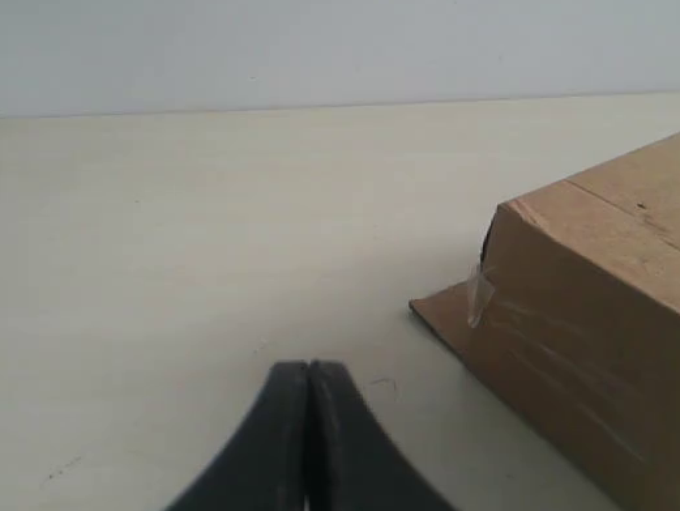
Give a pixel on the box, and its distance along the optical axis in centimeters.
x=624, y=358, 27.5 cm
